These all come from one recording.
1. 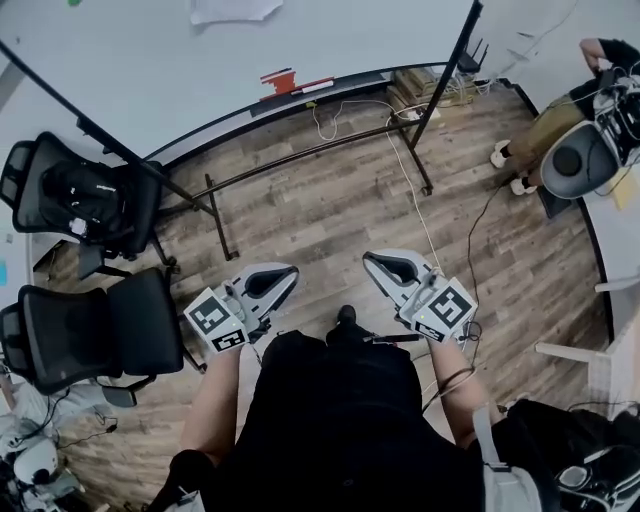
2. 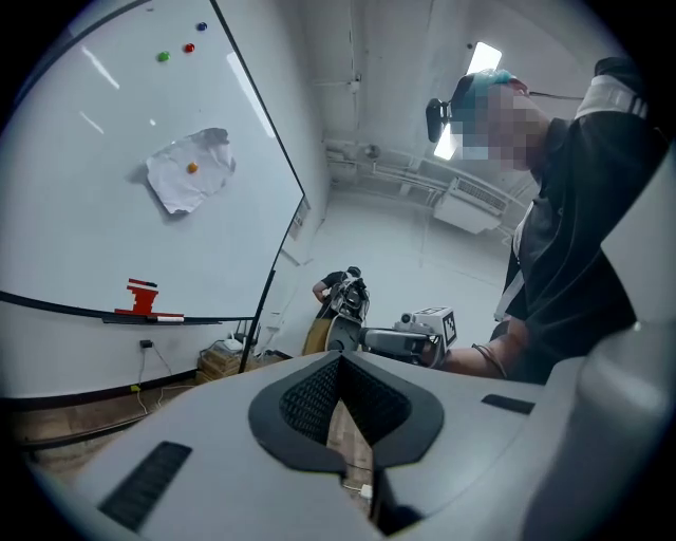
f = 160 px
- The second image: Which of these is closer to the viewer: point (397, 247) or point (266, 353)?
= point (266, 353)
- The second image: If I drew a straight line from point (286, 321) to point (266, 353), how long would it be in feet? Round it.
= 2
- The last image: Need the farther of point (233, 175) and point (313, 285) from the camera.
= point (313, 285)
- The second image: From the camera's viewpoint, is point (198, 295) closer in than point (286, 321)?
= yep
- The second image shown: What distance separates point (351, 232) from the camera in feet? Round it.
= 8
